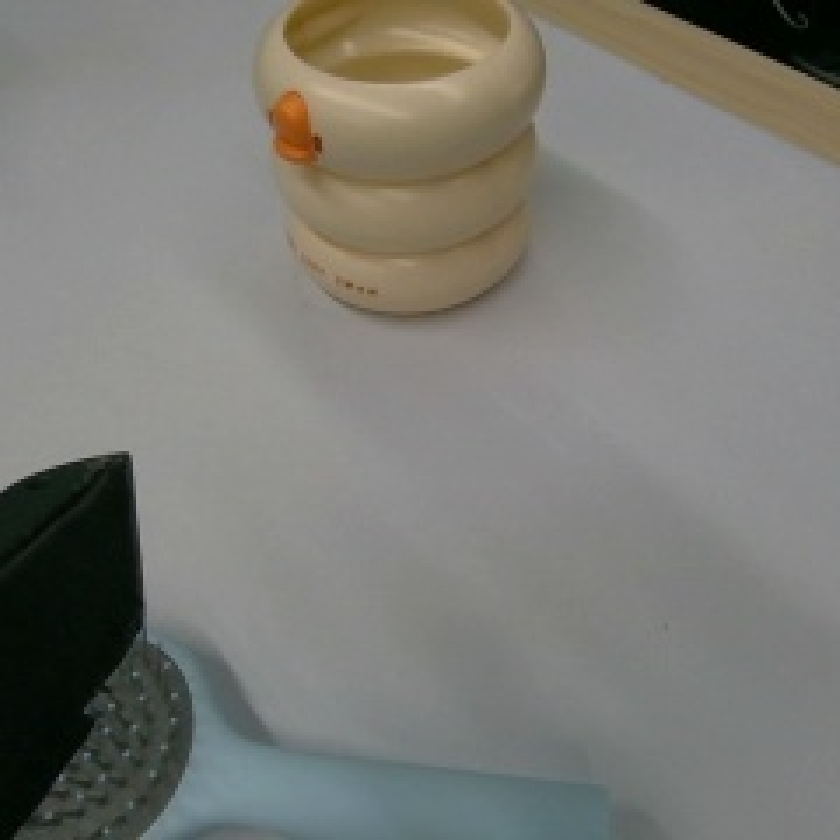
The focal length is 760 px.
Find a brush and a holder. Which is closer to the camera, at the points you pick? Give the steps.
Brush: at (358, 796), depth ≈ 20.5 cm
Holder: at (400, 159), depth ≈ 24.9 cm
Depths: 20.5 < 24.9
Answer: brush
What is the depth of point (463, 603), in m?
0.239
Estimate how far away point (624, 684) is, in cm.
22.2
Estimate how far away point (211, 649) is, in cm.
23.4
